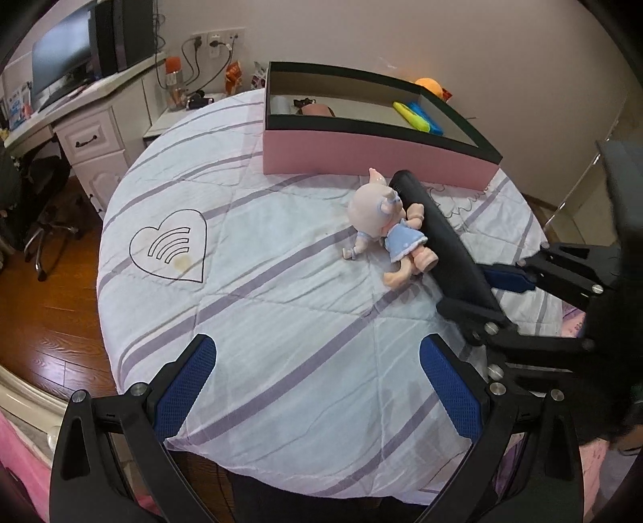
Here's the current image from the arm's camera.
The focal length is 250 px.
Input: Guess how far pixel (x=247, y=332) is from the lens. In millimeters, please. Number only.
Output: 132
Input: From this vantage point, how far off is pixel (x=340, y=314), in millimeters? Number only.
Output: 147
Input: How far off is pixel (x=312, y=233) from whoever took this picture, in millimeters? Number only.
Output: 179
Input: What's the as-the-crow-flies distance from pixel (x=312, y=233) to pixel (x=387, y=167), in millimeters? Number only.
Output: 114
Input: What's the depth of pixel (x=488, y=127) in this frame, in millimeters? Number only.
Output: 1146
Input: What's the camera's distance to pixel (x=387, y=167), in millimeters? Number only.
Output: 225
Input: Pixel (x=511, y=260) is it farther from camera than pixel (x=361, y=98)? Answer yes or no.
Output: No.
